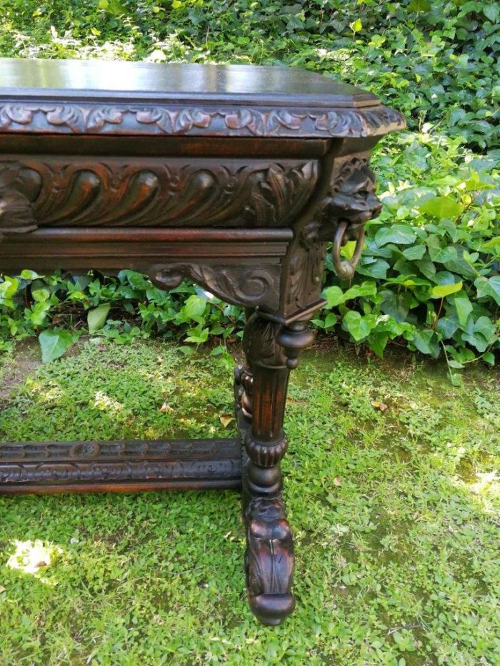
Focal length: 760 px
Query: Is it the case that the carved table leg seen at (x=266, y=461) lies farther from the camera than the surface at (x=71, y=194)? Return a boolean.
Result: true
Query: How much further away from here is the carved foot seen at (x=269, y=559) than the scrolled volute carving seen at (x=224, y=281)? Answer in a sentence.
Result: Compared with the scrolled volute carving seen at (x=224, y=281), the carved foot seen at (x=269, y=559) is farther from the lens by 15.3 centimetres.
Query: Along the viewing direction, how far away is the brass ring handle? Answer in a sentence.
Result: Along the camera's viewing axis, the brass ring handle is 91.7 centimetres out.
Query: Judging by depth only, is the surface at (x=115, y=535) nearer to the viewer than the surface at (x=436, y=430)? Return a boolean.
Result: true
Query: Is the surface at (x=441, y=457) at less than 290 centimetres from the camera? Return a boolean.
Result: true
